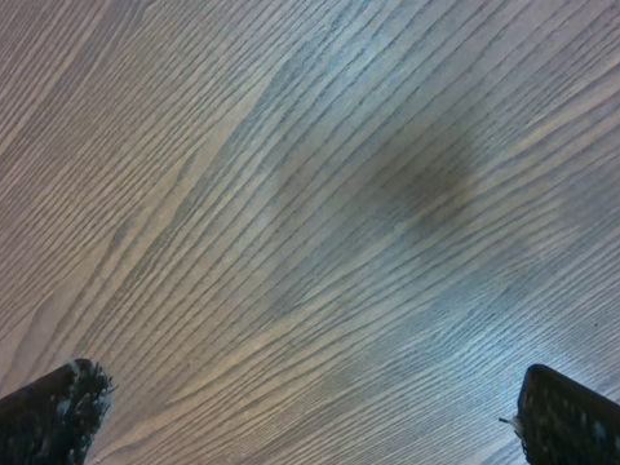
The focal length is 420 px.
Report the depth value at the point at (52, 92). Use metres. 0.279 metres
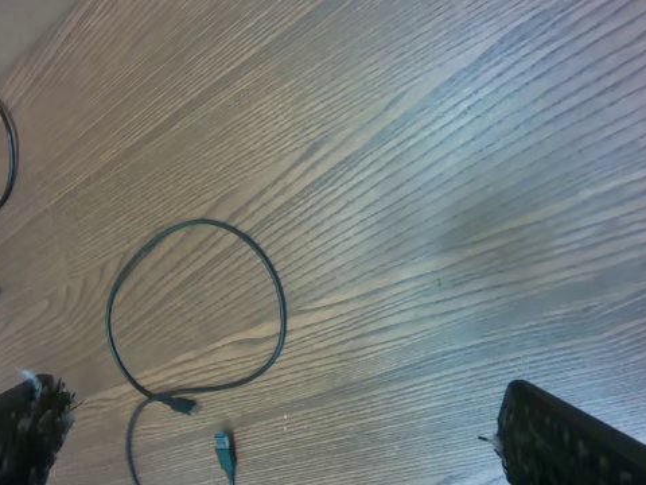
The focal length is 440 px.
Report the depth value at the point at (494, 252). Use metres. 0.323 metres
